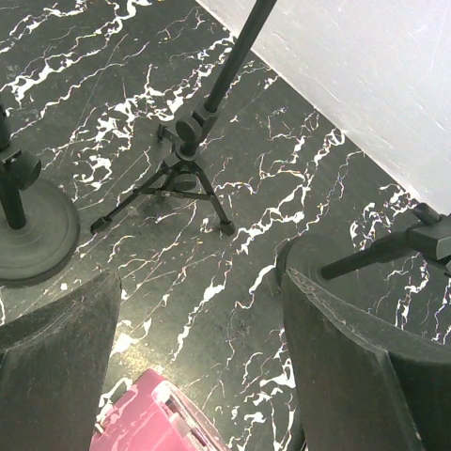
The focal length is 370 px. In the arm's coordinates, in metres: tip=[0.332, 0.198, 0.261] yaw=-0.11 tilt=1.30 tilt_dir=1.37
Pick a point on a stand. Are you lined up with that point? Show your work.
Stand: at (182, 168)
Going straight down, the gripper lands at: (123, 345)
Gap right in the picture ≈ 0.031 m
Gap up in the picture ≈ 0.151 m
Picture right, in the arm's axes = (cos(yaw), sin(yaw)) = (cos(-0.11), sin(-0.11)) = (0.994, -0.110)
Picture up, in the arm's axes = (-sin(yaw), cos(yaw)) = (0.110, 0.994)
Move = gap right * picture right + gap up * picture up = 0.031 * (0.994, -0.110) + 0.151 * (0.110, 0.994) = (0.047, 0.147) m
New position = tip + move = (0.332, 0.198) + (0.047, 0.147) = (0.379, 0.345) m
Length of the move = sqrt(0.047^2 + 0.147^2) = 0.154 m
Lined up (within 0.02 m)? 0.154 >= 0.02, so no
